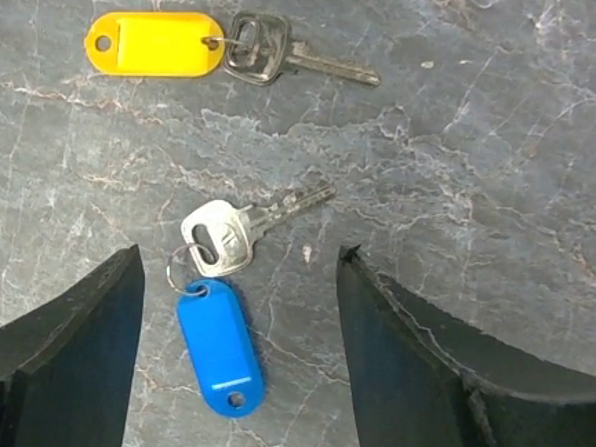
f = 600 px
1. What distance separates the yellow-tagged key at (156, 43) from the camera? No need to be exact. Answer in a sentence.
The range from the camera to the yellow-tagged key at (156, 43) is 20 cm.
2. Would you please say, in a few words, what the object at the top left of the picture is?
A yellow key tag
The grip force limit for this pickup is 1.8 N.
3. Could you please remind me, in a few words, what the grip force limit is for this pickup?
1.8 N
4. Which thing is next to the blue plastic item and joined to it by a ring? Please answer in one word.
Key
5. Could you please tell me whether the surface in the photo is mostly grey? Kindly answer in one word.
Yes
